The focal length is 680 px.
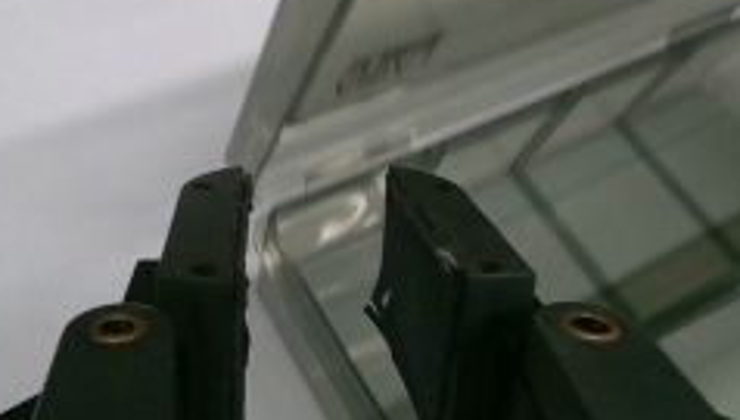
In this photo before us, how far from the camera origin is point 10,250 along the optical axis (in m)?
0.174

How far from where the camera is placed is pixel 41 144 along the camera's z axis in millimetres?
192

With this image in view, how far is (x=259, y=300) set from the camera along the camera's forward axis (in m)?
0.185

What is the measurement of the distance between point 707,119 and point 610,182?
53 mm

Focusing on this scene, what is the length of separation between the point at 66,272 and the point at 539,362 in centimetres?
14.3

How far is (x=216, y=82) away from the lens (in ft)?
0.720

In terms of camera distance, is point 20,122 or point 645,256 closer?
point 20,122

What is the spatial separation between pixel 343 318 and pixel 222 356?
11.4 cm

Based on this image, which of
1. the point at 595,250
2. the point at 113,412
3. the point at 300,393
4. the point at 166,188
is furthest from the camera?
the point at 595,250

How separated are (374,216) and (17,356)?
0.353 feet

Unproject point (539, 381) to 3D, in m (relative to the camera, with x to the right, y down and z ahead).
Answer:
(0.017, 0.018, 0.073)

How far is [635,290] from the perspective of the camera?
0.713 ft

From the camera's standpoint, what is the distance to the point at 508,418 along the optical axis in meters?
0.083

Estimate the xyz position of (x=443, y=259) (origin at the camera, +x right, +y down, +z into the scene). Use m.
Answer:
(0.009, 0.006, 0.085)

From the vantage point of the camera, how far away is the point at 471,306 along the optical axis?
80mm

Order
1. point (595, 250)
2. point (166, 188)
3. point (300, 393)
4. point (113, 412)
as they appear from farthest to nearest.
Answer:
point (595, 250)
point (166, 188)
point (300, 393)
point (113, 412)

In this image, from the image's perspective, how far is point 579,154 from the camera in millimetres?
239

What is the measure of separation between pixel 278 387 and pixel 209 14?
13.4 cm

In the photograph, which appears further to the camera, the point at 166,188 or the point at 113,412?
the point at 166,188

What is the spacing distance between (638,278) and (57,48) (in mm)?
199

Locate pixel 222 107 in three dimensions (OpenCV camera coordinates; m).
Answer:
(-0.048, -0.033, 0.214)

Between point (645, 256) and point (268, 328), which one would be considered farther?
point (645, 256)

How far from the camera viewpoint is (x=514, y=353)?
0.082m
